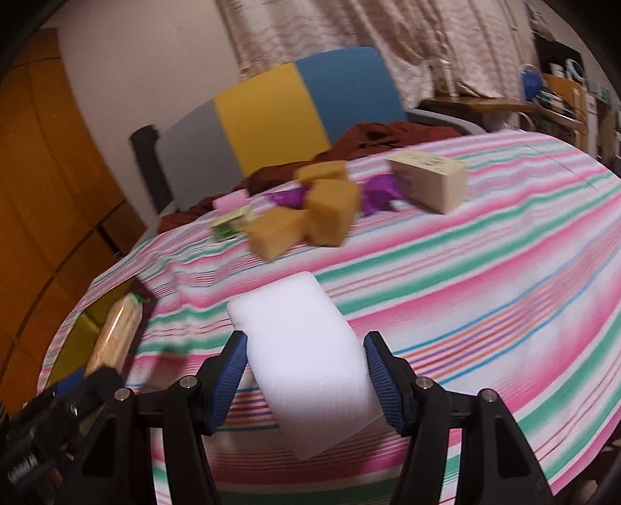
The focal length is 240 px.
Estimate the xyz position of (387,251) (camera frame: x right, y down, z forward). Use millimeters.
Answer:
(81, -20, 223)

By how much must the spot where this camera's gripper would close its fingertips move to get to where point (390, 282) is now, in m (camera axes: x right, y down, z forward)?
(0.071, -0.027, 0.062)

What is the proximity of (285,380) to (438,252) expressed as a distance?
176 mm

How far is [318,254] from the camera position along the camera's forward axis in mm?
255

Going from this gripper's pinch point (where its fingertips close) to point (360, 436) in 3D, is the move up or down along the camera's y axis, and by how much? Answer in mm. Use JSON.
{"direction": "down", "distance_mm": 59}

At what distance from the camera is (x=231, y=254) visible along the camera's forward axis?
0.323 metres

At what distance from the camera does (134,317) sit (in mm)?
125

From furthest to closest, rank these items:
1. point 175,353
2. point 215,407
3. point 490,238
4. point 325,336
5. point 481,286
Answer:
point 175,353
point 490,238
point 481,286
point 325,336
point 215,407

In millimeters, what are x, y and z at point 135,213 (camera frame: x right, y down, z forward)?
(-1145, -394, 1282)

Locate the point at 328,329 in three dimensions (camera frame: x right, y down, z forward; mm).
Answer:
(12, 30, 121)

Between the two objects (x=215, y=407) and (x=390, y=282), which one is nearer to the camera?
(x=215, y=407)

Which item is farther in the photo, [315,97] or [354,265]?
[315,97]

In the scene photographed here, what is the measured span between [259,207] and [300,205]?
0.501 feet

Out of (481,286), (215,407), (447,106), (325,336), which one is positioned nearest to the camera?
(215,407)

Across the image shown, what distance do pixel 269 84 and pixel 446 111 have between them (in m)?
0.769

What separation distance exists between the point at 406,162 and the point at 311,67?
0.863 metres

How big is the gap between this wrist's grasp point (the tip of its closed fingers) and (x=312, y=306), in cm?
1.8

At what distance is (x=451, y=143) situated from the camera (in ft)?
1.229

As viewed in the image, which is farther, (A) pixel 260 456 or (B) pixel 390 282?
(B) pixel 390 282

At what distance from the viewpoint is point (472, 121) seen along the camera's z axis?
62.6cm

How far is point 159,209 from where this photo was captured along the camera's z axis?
3.656 ft

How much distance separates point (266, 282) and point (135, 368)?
7.82 inches

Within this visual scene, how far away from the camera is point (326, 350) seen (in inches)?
4.41

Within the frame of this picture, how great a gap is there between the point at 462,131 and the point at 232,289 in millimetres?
732

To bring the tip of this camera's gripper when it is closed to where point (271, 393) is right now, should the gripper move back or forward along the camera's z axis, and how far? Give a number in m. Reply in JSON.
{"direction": "back", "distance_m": 0.029}

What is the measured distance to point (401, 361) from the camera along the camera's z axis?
0.291ft

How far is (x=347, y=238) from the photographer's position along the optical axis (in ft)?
0.849
